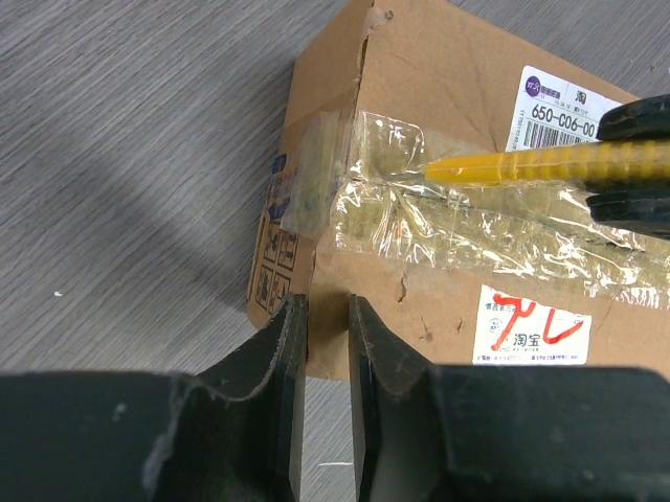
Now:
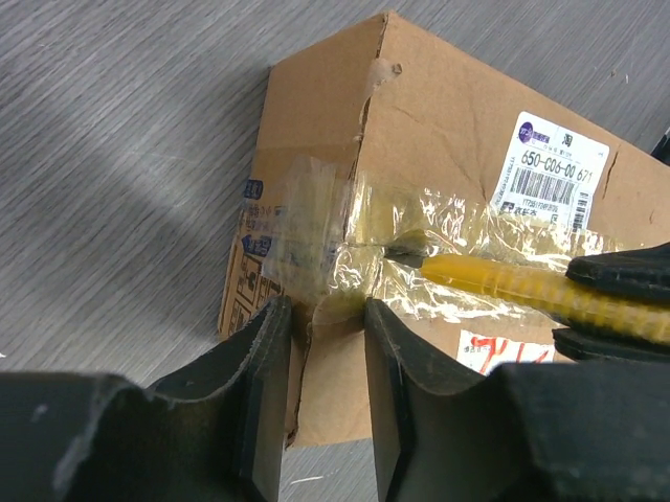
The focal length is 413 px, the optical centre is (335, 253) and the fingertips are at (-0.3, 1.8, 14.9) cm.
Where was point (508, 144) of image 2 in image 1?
[515, 97]
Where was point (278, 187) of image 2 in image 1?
[297, 152]
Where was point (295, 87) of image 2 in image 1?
[313, 63]
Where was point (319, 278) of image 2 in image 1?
[324, 211]
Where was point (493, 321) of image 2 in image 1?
[518, 280]
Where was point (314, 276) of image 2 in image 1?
[321, 211]
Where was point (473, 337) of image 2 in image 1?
[496, 294]
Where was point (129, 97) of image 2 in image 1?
[176, 75]
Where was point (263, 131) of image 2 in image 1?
[289, 110]
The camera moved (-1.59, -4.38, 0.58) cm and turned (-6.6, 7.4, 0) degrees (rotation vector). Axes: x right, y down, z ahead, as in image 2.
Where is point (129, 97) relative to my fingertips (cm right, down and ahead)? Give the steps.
In image 1: (176, 75)
Lens distortion: small
Without the rotation = (176, 75) rotated by (6.6, -7.4, 0) degrees = (99, 1)
Shift in y = 1 - 97 = -96 px
Pixels from centre = 1 - 253 = -252 px
Depth = (focal length * move down - pixels from centre * move ahead) / shift = (413 * (-4.38) - (-252) * 0.58) / (-96) = (-1808.94 - (-146.16)) / (-96) = -1662.78 / (-96) = 17.3 cm
Right of the camera: about -8.8 cm
Down from the camera: about -6.6 cm
From the fingertips = (right, down, depth) - fingertips = (-8.8, -6.6, 17.3) - (-0.3, 1.8, 14.9) = (-8.5, -8.4, 2.4) cm
Would the fingertips close on that exact spot? no
